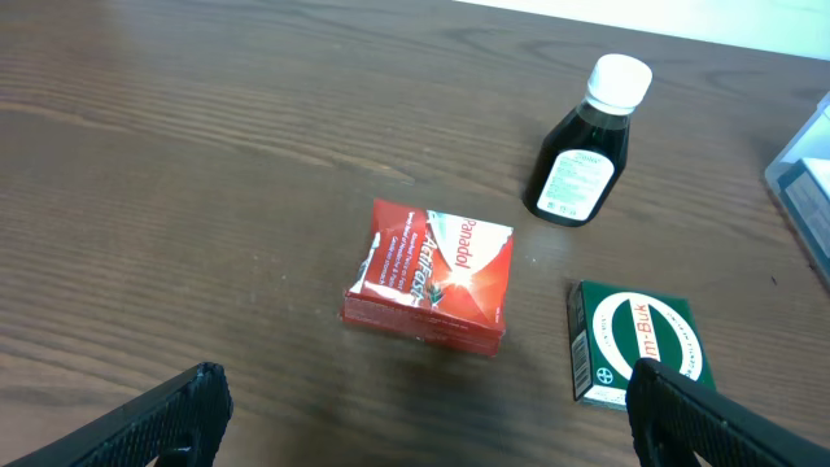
If the barcode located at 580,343 were pushed sideways toward the image's middle, would it go left or right? left
For a loop over y counting up from 0 in top-left-origin pixel coordinates, which is reached first, the barcode or the white cap located at 620,77? the white cap
If y coordinates were measured upward from the bottom edge of the photo, which of the barcode or the white cap located at 620,77 would have the larger y? the white cap
Which way should the green box located at 629,324 slide to get closer to the centre of the photo, right or left? left
Pushing the white cap located at 620,77 leftward: does that bring it nearer the image centre? yes
